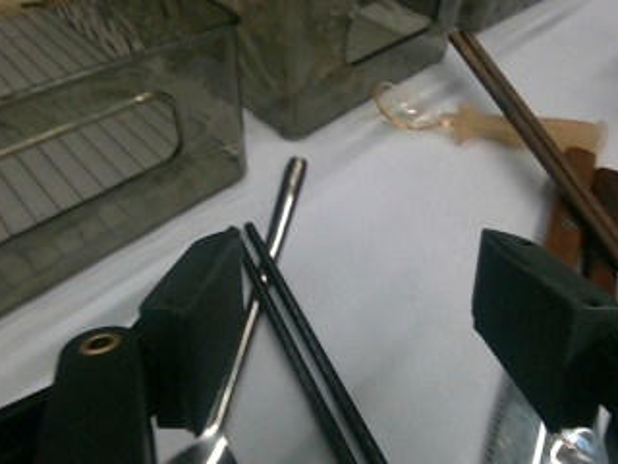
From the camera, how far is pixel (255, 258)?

Pixel (255, 258) is at a depth of 7.1 inches.

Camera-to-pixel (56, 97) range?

The camera sees pixel (56, 97) at a depth of 4.9 inches.

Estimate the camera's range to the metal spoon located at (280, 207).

Along the camera's viewing axis, the metal spoon located at (280, 207) is 7.8 inches out.

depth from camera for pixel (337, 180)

In camera coordinates, pixel (337, 180) has a depth of 8.4 inches.

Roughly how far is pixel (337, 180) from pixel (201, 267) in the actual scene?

The estimated distance from pixel (201, 267) to pixel (337, 180) is 5.5 inches.

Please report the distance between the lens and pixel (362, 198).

The camera is separated from pixel (362, 198) by 8.1 inches.

